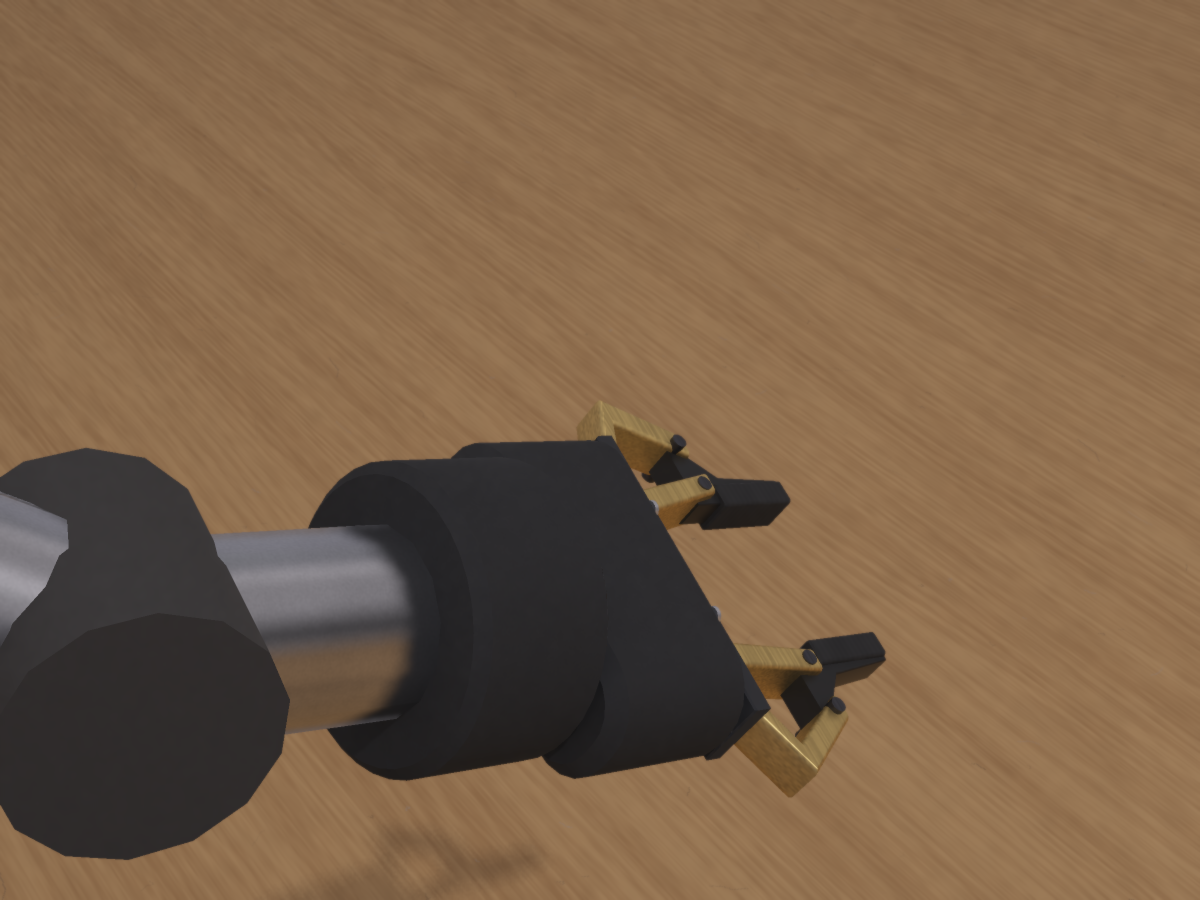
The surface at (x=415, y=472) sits 45.6 centimetres from the camera.
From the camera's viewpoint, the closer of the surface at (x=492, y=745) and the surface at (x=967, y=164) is the surface at (x=492, y=745).
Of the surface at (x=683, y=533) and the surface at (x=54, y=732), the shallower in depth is the surface at (x=54, y=732).
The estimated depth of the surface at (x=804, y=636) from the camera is 108.5 centimetres.
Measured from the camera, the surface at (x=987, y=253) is 147.4 centimetres away.
